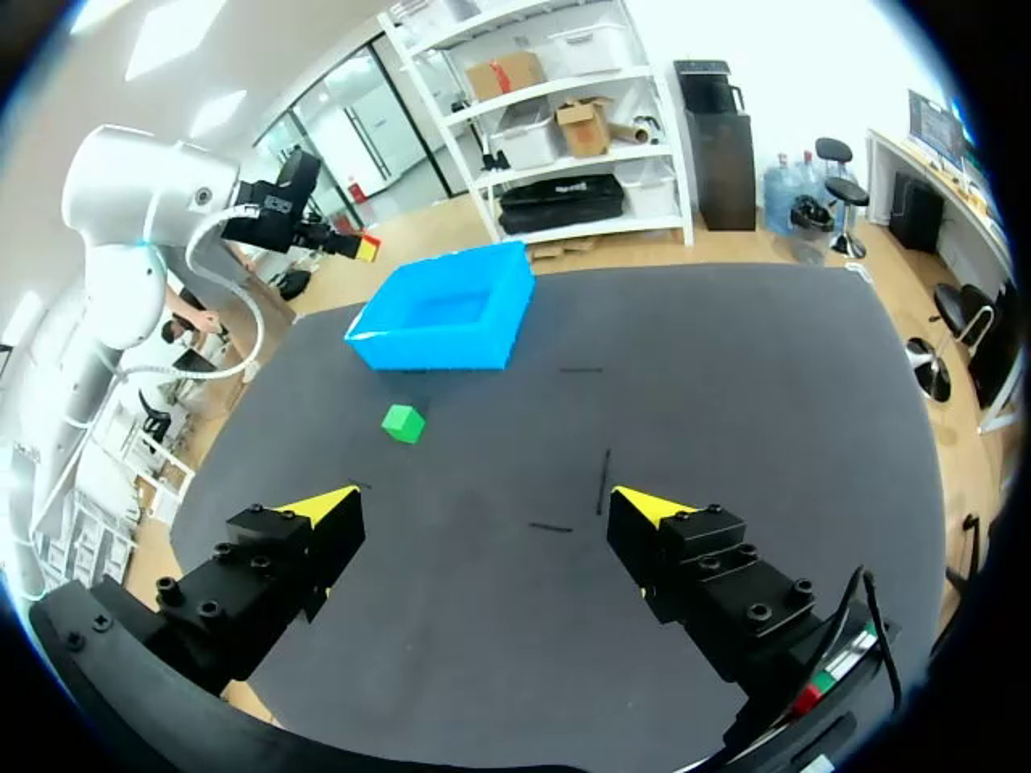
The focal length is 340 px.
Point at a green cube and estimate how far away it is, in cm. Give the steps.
Pixel: (403, 422)
Opposite edges: (387, 410), (420, 435)
Apparent size = √((420 − 387)² + (435 − 410)²) = 41 px
Physical size ≈ 4.6 cm
Distance from the camera = focal length × physical size / apparent size = 340 × 4.6 / 41 = 38.1 cm
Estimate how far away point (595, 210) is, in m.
1.644
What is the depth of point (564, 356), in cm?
36.5
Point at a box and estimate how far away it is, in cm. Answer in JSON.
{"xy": [445, 314], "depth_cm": 50.4}
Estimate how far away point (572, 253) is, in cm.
184.2
